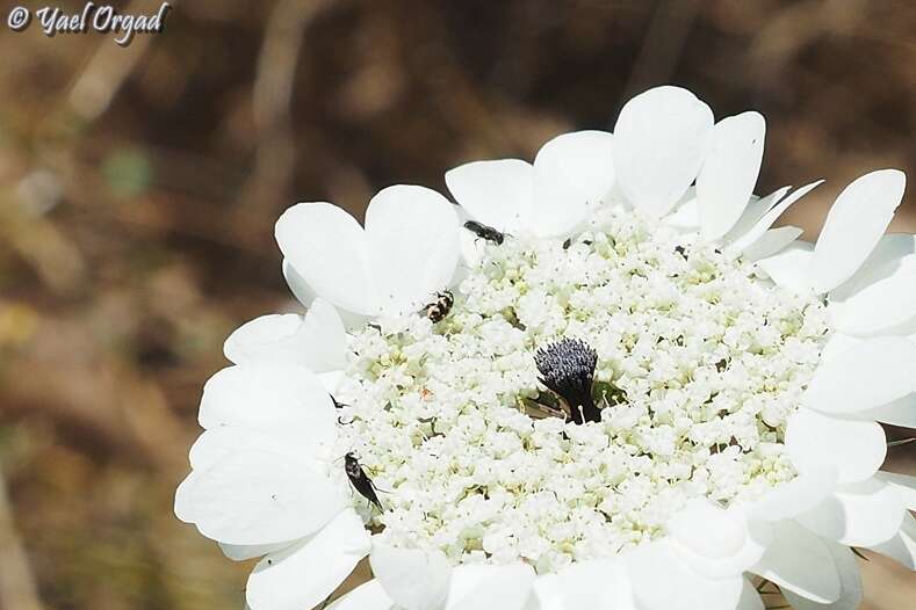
<question>please estimate depth for the umbel of flower</question>
<answer>178 mm</answer>
<question>Quick one: depth of the cluster of tiny white floret near x=650, y=389?</question>
<answer>178 mm</answer>
<question>In this image, is the dark purple floret near x=571, y=377 over 80 mm away from the camera? Yes or no?</question>
<answer>yes</answer>
<question>Say how far the dark purple floret near x=571, y=377 is from the cluster of tiny white floret near x=650, y=389.</question>
<answer>8 mm</answer>
<question>I'd like the distance from the camera to the white petal near x=258, y=499.</question>
<answer>170 mm</answer>
<question>So how far is the umbel of flower near x=581, y=413 from the white petal near x=258, y=499?</question>
<answer>30 mm</answer>
<question>Where along the depth axis is the spot at pixel x=420, y=216, counting from the camera?</question>
<answer>185 mm</answer>
